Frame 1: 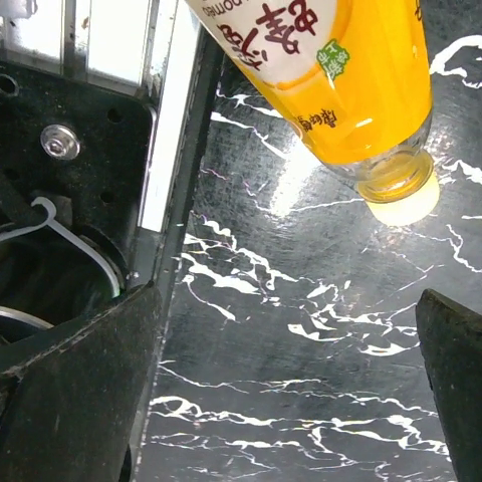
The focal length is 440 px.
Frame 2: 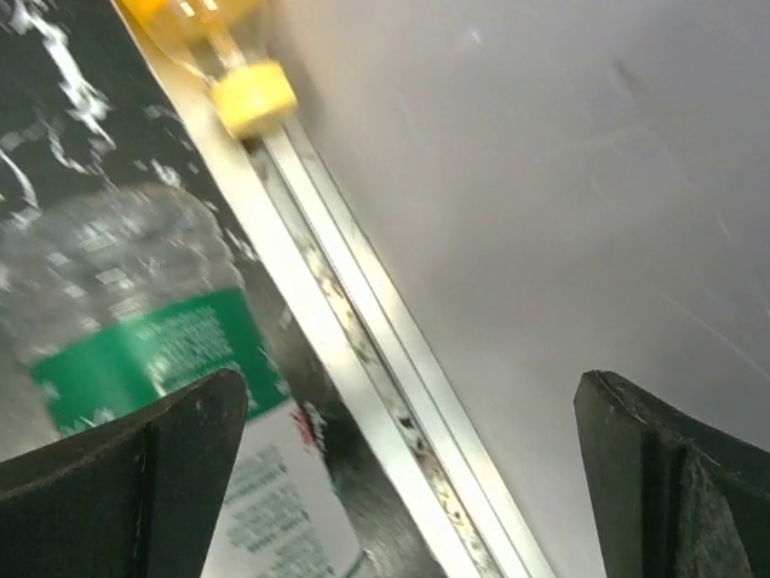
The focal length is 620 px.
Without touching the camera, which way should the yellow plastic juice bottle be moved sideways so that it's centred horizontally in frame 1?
left
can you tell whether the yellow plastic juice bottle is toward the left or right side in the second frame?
left
